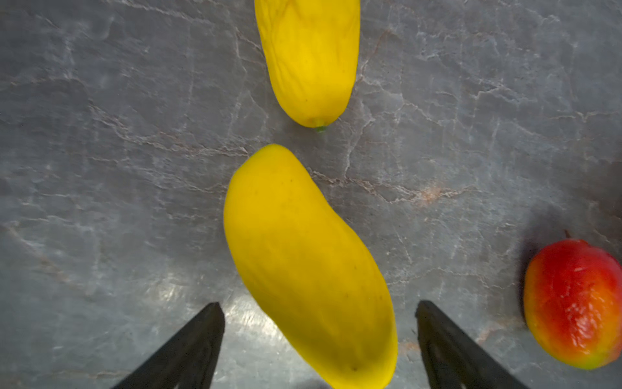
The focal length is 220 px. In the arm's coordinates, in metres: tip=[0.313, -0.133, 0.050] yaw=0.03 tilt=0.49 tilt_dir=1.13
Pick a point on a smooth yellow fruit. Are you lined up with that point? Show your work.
Smooth yellow fruit: at (309, 31)
Going straight down, the gripper lands at: (312, 317)
Offset right in the picture ≈ -0.001 m
Offset up in the picture ≈ 0.108 m
Picture right, in the arm's axes = (cos(yaw), sin(yaw)) = (cos(0.03), sin(0.03)) = (1.000, 0.030)
Picture up, in the arm's axes = (-sin(yaw), cos(yaw)) = (-0.030, 1.000)
Move = offset right × picture right + offset up × picture up = -0.001 × (1.000, 0.030) + 0.108 × (-0.030, 1.000) = (-0.004, 0.108) m
Goal = tip + move = (0.313, -0.133) + (-0.004, 0.108) = (0.309, -0.025) m
Distance to move = √((-0.004)² + 0.108²) = 0.108 m
Lined up (within 0.02 m)? 0.108 ≥ 0.02, so no
